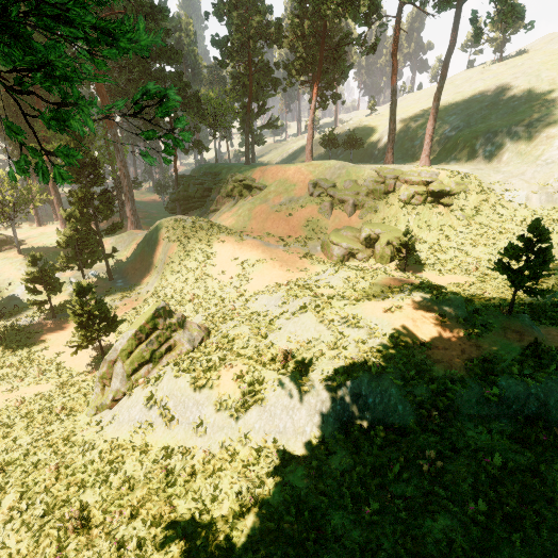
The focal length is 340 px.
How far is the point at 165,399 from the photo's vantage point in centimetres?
1398

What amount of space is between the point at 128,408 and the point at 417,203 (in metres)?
29.3

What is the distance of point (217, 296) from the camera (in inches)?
1081

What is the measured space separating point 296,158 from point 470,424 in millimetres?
63997

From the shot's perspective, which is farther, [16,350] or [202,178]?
[202,178]

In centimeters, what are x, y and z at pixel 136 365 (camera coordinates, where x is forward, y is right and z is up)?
(1601, -682, -411)

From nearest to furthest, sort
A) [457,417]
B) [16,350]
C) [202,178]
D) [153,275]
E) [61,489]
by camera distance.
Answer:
[457,417]
[61,489]
[16,350]
[153,275]
[202,178]

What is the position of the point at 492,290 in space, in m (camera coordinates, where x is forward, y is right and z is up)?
(22.63, 13.56, -0.67)

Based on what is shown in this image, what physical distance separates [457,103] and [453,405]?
177 feet

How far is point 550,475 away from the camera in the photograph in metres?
8.60

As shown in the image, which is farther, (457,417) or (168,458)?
(168,458)

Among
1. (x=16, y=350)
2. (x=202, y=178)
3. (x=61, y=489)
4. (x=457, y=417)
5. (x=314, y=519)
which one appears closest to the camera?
(x=314, y=519)

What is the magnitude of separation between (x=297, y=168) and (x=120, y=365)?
32424 mm

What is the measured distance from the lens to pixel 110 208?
35.5 metres

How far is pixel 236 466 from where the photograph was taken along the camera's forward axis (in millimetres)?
11148

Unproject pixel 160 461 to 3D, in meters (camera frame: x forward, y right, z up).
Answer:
(12.13, -4.27, -6.49)

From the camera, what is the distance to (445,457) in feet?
31.6

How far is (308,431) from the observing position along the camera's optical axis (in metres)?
11.4

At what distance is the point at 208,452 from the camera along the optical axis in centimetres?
1195

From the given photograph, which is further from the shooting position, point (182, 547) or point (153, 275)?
point (153, 275)

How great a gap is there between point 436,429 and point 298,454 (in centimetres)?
420

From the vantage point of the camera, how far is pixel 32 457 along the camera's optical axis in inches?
545

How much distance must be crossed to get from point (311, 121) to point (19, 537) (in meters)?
44.2
